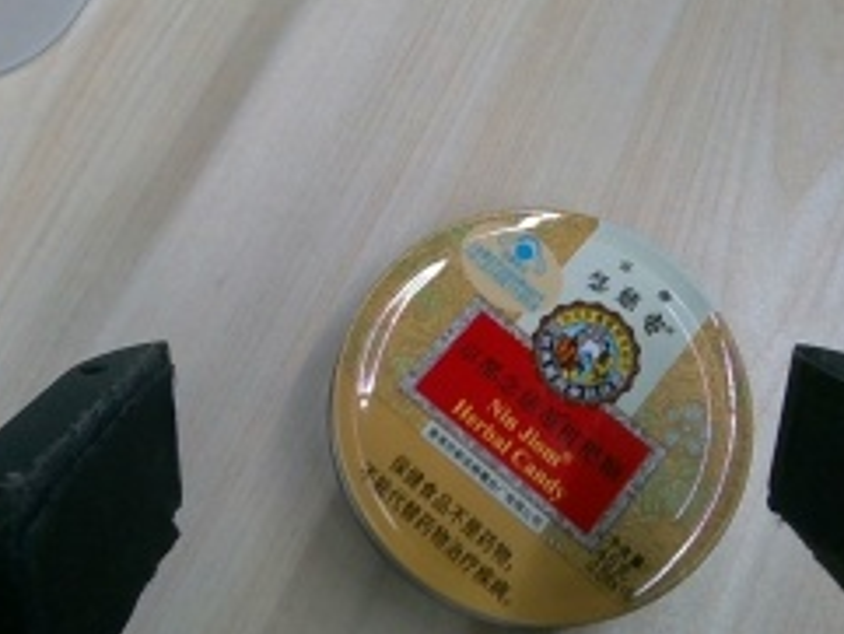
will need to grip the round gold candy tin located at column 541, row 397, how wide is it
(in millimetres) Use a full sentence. To fit around the round gold candy tin located at column 541, row 397, the fingers should spread 69 millimetres.
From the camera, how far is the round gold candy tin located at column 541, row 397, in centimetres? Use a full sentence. In this image, the depth of the round gold candy tin located at column 541, row 397 is roughly 12.7 centimetres.
